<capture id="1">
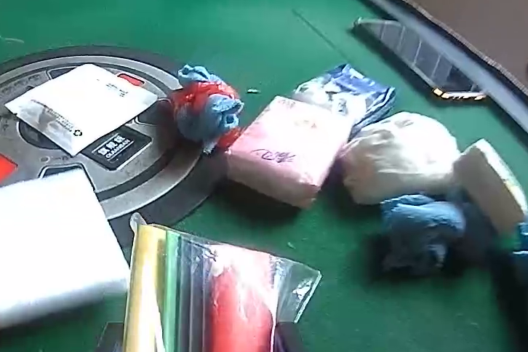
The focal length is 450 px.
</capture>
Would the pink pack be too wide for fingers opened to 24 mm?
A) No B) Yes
B
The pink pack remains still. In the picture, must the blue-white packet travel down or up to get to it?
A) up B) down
B
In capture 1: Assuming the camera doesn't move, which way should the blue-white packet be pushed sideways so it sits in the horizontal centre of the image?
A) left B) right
A
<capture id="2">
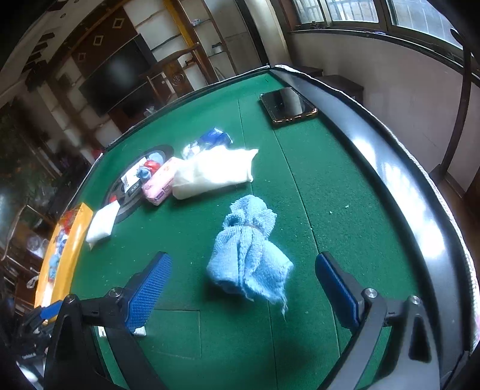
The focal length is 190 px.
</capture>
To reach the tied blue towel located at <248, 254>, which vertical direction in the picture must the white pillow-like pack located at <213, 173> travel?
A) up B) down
B
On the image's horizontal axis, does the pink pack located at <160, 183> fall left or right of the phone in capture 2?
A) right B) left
B
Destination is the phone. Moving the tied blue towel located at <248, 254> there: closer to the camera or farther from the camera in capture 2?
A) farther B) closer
A
